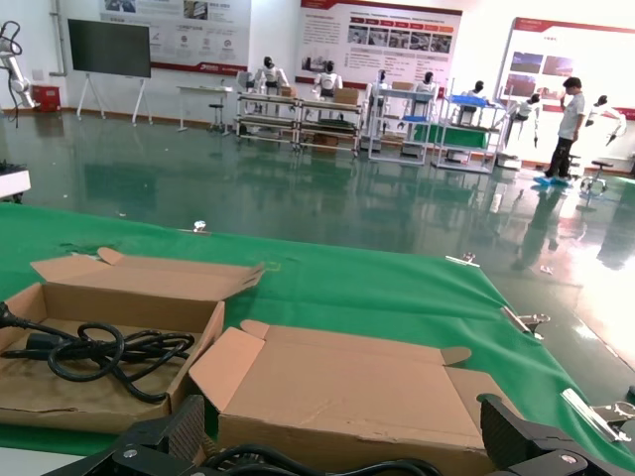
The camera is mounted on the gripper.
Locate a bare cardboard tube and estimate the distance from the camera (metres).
Bare cardboard tube not found.
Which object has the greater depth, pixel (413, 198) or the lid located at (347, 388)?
pixel (413, 198)
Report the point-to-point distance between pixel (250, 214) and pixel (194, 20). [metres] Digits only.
3.95
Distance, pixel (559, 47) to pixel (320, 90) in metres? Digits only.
3.45
